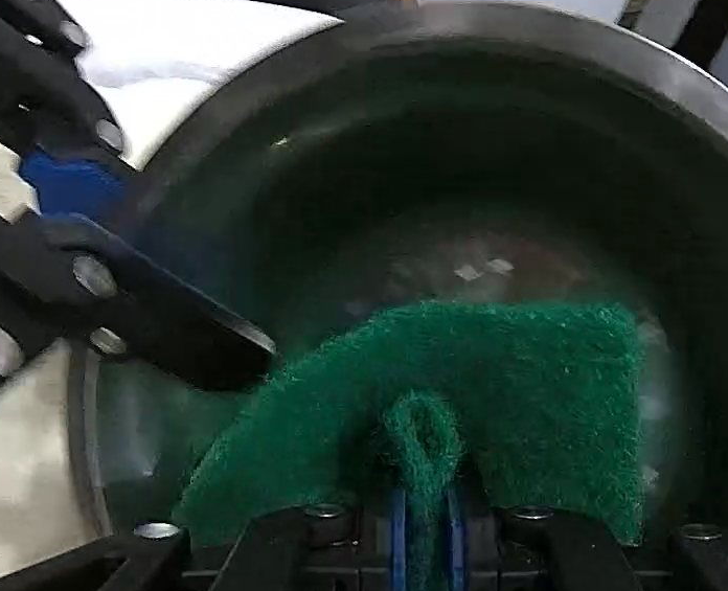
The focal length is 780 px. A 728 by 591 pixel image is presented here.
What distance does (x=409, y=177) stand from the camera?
16.7 cm

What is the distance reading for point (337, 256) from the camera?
17.5 cm

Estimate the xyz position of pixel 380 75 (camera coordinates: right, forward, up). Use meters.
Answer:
(0.003, 0.145, 0.041)

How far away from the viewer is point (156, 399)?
0.168m

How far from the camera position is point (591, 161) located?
0.143 metres

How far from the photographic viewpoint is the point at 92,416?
159mm

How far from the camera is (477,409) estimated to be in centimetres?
13.9

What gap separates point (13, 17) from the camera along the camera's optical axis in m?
0.143

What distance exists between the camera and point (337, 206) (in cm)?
17.1

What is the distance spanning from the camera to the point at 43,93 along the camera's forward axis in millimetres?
148

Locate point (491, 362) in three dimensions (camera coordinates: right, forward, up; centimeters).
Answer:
(2.3, 13.9, -1.2)
